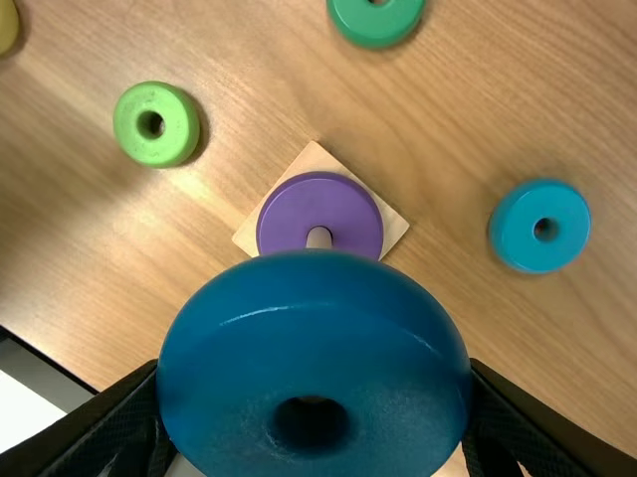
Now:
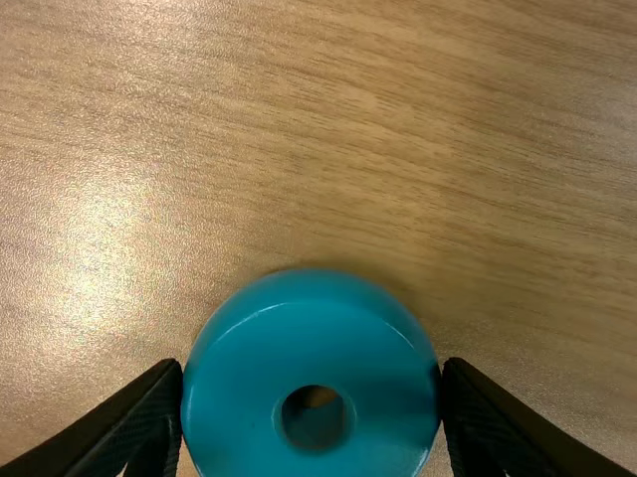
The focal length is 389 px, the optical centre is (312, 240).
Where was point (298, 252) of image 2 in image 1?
[554, 175]
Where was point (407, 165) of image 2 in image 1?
[607, 161]
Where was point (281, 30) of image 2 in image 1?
[593, 96]
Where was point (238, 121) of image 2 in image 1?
[561, 121]
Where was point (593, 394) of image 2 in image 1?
[625, 275]
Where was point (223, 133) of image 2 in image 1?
[554, 123]
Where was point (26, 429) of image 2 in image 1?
[424, 197]
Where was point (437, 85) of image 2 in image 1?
[633, 138]
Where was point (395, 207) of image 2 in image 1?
[595, 174]
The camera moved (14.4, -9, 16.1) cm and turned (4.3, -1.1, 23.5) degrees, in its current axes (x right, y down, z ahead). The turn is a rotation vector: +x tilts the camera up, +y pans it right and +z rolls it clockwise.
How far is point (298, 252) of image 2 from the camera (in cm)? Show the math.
Match in image 1: (554, 175)
Lens distortion: small
With the camera's turn undone = (554, 175) rotated by (-4.3, 1.1, -23.5) degrees = (520, 112)
Shift in x = 520 − 298 = 222 px
Pixels from centre = 520 − 312 = 208 px
Depth = (focal length × move right − pixels from centre × move ahead) / shift = (389 × 14.4 − 208 × 16.1) / 222 = (5601.6 − 3348.8) / 222 = 2252.8 / 222 = 10.1 cm
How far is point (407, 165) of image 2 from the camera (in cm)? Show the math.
Match in image 1: (607, 161)
Lens distortion: small
With the camera's turn undone = (607, 161) rotated by (-4.3, 1.1, -23.5) degrees = (562, 79)
Shift in x = 562 − 407 = 155 px
Pixels from centre = 562 − 312 = 250 px
Depth = (focal length × move right − pixels from centre × move ahead) / shift = (389 × 14.4 − 250 × 16.1) / 155 = (5601.6 − 4025) / 155 = 1576.6 / 155 = 10.2 cm
